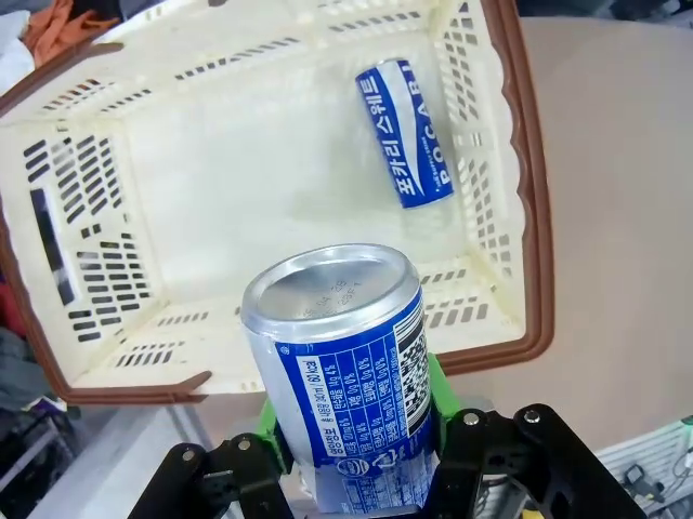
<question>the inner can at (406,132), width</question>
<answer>approximately 50 millimetres</answer>
